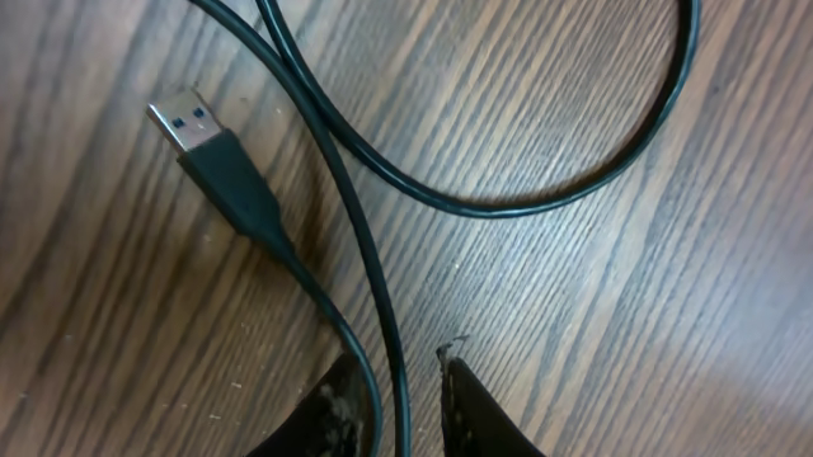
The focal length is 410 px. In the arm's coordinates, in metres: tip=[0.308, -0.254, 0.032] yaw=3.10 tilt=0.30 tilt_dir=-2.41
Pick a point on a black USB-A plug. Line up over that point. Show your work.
Black USB-A plug: at (216, 163)
Where the gripper would land: (379, 305)
Offset right in the picture ≈ -0.043 m
Offset up in the picture ≈ 0.046 m
Picture right, in the arm's axes = (cos(yaw), sin(yaw)) = (cos(3.10), sin(3.10)) = (-0.999, 0.042)
Picture up, in the arm's axes = (-sin(yaw), cos(yaw)) = (-0.042, -0.999)
Move = offset right · picture right + offset up · picture up = -0.043 · (-0.999, 0.042) + 0.046 · (-0.042, -0.999) = (0.041, -0.048) m
New position = tip + move = (0.308, -0.254) + (0.041, -0.048) = (0.349, -0.302) m
Length of the move = √(0.041² + (-0.048)²) = 0.063 m
Lined up already (within 0.02 m)? 0.063 ≥ 0.02, so no
